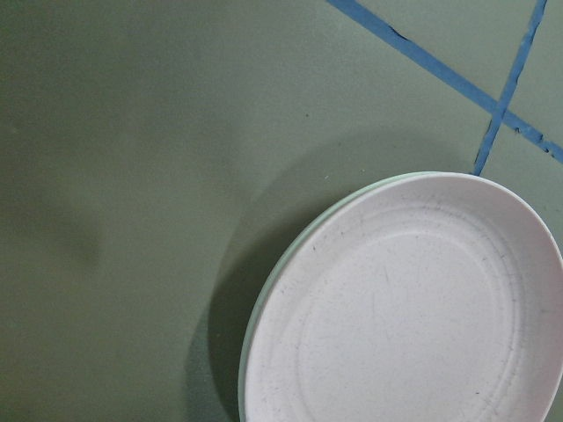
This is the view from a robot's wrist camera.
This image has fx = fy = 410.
Q: Work out how far point (266,105) is from point (454,213). I need it in inches. Roughly is fine. Digits only.
A: 5
Q: Is point (332,131) nearer to the camera than point (10,163), or the other way round?
A: point (10,163)
Q: Depth-wise, point (526,404) or point (454,213): which comes first?
A: point (454,213)
Q: I need to know which of point (407,87) and point (533,148) is farther from the camera.
A: point (533,148)
